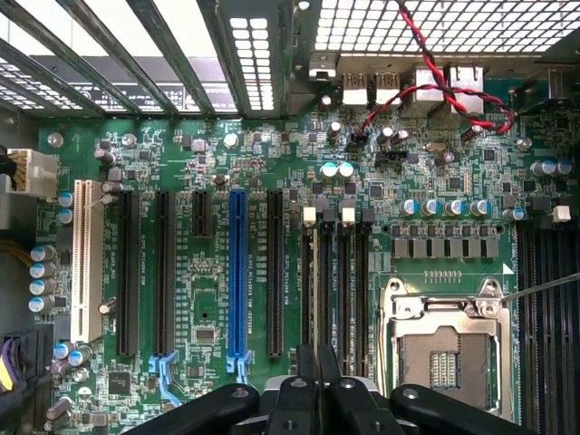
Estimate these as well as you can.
Question: Work out how far the surface at (309, 230) is from the camera's viewpoint. Reply in plain English.
Answer: The surface at (309, 230) sits 0.200 metres from the camera.

Question: Verify: the surface at (455, 81) has smaller depth from the camera than the surface at (383, 187). Return a boolean.
Answer: true

Question: Measure the straight-line distance from the open processor socket at (445, 350) to the surface at (383, 187). Reply in plain English.
Answer: The actual distance between the open processor socket at (445, 350) and the surface at (383, 187) is close to 0.099 metres.

Question: What distance separates the open processor socket at (445, 350) from the camera? Reply in plain English.
Answer: The camera depth at the open processor socket at (445, 350) is 0.200 metres.

Question: Is the surface at (548, 334) at a shallower depth than the surface at (542, 35)? Return a boolean.
Answer: false

Question: Camera distance of the surface at (408, 248)? Reply in plain English.
Answer: The surface at (408, 248) is at a depth of 0.202 metres.

Question: What is the distance between the camera and the surface at (528, 406)? Reply in plain English.
Answer: Seen from the camera, the surface at (528, 406) lies at a depth of 0.200 metres.

